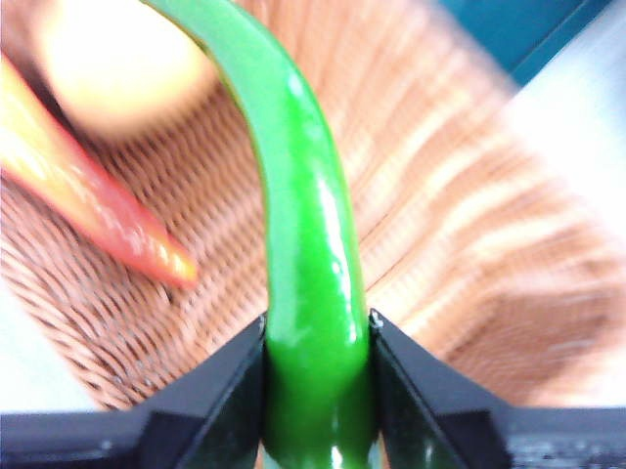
Query: What depth would a depth sensor at the camera report for point [603, 146]?
Result: 24.9 centimeters
Query: What's the camera's distance to point [444, 217]?
Result: 23.4 centimeters
Query: pepper visible? True or false?
Result: True
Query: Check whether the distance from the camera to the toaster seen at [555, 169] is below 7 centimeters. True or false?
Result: There isn't a toaster in this view.
